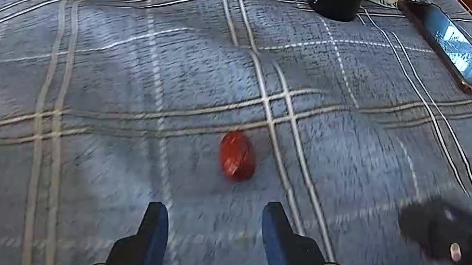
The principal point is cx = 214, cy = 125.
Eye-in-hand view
- Locate the wrinkled red date in 3D relative to the camera. Output x, y, z in m, where the axes are x right, y down, z forward.
= (0.012, 0.016, 0.183)
- Compute the position of the phone relative to the camera in m. Axis convention: x right, y down, z forward.
= (0.274, -0.090, 0.280)
